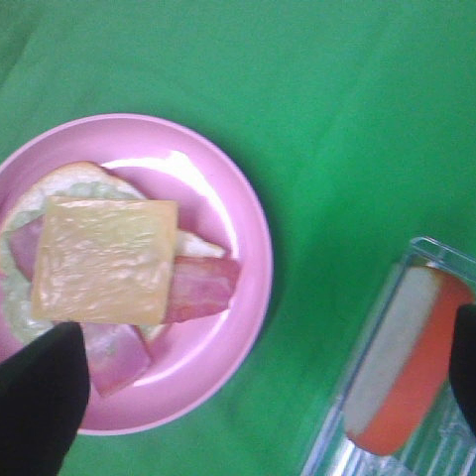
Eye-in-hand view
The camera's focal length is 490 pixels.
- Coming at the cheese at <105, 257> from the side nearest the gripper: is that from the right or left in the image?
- right
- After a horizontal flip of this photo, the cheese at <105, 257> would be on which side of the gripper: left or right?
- right
